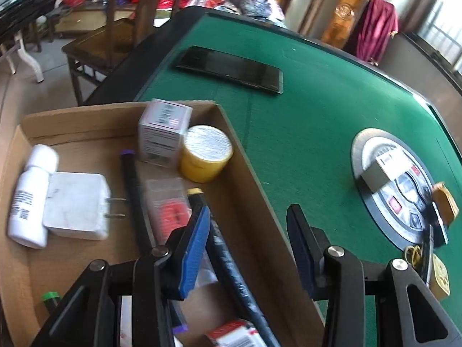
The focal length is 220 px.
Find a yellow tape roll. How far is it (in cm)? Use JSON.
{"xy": [205, 156], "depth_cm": 17.1}
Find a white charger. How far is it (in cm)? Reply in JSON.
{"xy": [76, 210], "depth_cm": 11.5}
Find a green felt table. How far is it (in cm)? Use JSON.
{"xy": [322, 108], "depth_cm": 33.5}
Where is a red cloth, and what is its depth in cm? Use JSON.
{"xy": [376, 26], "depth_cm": 90.3}
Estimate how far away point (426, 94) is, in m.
1.194
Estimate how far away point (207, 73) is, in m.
0.300
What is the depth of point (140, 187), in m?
0.153
